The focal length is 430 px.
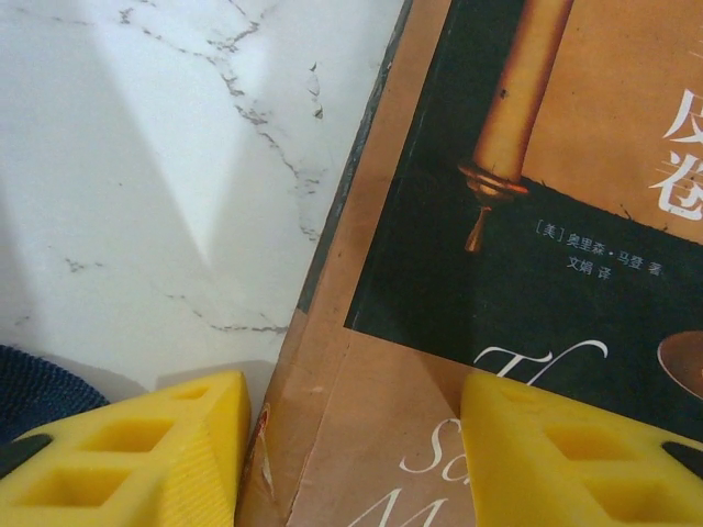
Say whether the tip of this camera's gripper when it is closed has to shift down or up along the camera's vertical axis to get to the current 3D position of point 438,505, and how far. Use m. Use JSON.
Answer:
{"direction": "down", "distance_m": 0.025}

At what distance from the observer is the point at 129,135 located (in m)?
0.09

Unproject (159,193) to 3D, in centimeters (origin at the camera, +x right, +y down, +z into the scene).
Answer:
(-3.9, -1.4, 8.8)

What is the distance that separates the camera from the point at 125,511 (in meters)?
0.05

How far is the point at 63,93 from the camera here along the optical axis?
0.08 meters

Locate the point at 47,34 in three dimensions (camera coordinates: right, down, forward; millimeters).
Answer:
(-59, -44, 82)

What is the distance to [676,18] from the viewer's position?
10.0 cm

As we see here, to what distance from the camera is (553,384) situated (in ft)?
0.31

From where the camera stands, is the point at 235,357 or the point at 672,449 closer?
the point at 672,449

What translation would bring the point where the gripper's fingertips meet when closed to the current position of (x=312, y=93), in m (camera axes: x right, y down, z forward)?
(-0.009, -0.067, 0.000)

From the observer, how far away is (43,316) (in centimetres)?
8.4

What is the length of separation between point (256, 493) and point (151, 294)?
47mm

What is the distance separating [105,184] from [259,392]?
0.05 metres

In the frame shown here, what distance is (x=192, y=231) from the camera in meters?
0.09

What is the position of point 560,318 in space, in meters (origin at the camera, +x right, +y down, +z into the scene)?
(0.046, 0.013, 0.094)

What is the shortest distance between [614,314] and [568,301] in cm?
1.2

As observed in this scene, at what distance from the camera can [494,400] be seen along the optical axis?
0.253ft

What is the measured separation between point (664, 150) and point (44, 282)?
137mm

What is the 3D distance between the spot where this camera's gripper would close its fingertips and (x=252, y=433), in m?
0.03

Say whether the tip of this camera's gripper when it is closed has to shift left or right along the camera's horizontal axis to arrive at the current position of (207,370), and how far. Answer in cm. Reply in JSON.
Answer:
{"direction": "left", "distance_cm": 3.2}

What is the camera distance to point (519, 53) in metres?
0.09

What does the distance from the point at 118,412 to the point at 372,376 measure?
4.6cm

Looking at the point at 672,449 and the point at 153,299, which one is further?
the point at 153,299

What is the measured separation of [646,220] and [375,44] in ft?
0.24

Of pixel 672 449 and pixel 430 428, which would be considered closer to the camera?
pixel 672 449
